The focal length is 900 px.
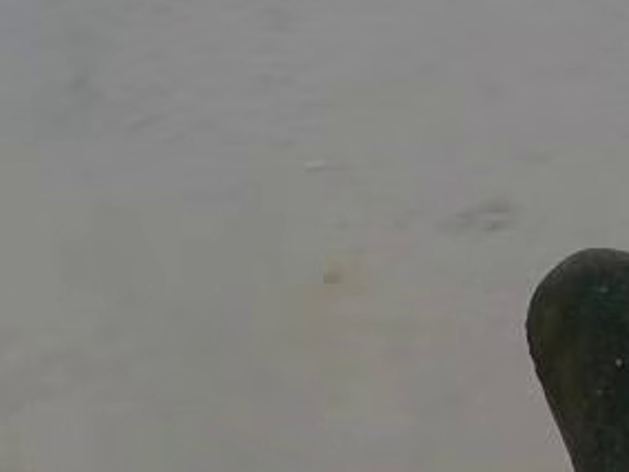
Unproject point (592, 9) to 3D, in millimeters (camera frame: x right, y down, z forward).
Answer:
(105, -87, 368)

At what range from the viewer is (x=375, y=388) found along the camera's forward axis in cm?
46.3

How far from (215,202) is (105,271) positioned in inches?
2.56

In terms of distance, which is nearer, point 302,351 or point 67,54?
point 67,54

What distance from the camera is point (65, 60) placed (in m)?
0.365

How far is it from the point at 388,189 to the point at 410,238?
0.028 m

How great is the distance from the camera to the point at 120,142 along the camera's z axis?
386 mm

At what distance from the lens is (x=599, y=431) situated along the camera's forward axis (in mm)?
95

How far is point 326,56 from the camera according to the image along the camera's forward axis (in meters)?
0.371

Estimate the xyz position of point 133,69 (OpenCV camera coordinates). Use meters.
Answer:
(-0.075, -0.069, 0.368)

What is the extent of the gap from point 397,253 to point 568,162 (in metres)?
0.082

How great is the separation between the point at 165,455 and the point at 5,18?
24.7cm

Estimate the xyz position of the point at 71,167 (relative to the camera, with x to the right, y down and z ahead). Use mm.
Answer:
(-108, -31, 390)

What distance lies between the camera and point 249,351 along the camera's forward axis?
0.448 metres

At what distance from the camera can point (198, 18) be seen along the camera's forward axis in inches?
14.13

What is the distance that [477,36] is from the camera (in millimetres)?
371

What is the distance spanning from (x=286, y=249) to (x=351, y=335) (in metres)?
0.059

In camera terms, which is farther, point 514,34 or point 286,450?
point 286,450

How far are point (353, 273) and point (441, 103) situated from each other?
9.1cm

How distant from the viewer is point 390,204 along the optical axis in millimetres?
410
